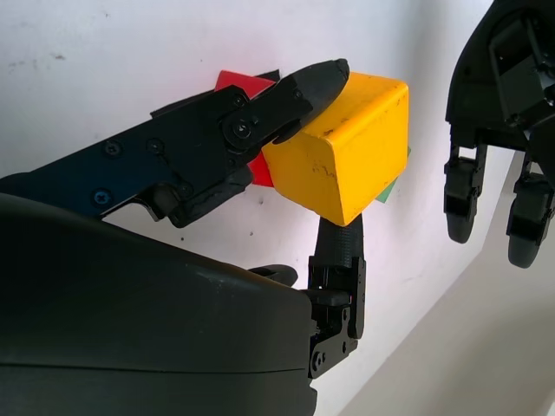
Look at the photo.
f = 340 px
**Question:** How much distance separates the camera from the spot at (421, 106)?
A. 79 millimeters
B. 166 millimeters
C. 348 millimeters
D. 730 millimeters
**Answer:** C.

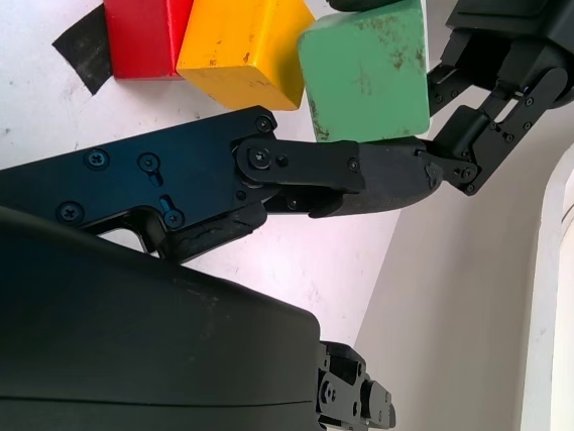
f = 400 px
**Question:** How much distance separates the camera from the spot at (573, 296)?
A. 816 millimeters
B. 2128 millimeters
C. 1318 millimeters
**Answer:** A.

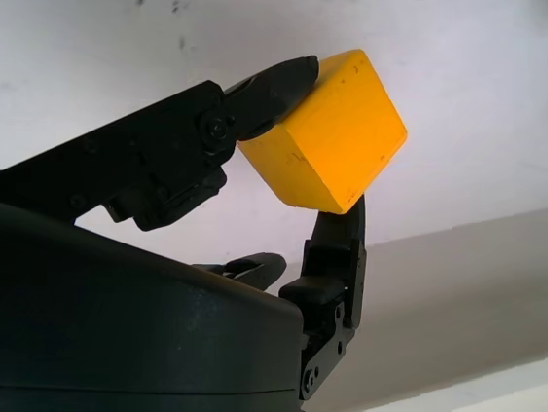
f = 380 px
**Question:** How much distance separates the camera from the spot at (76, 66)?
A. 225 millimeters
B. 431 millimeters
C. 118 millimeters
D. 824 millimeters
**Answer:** A.

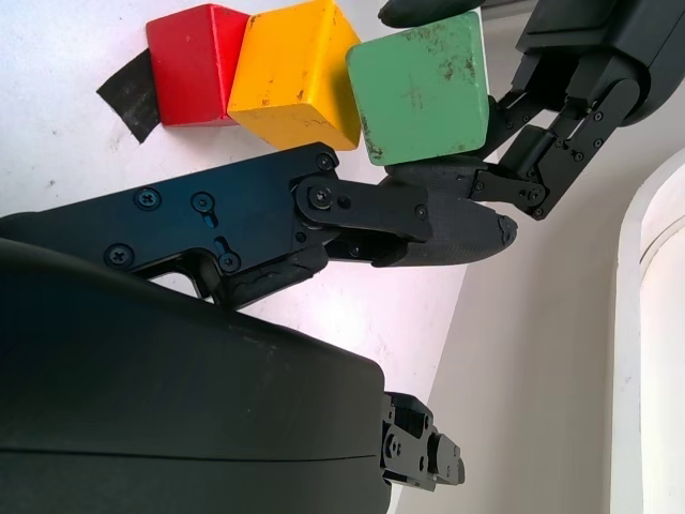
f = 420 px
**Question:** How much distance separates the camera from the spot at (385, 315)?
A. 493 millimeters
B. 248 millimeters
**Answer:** A.

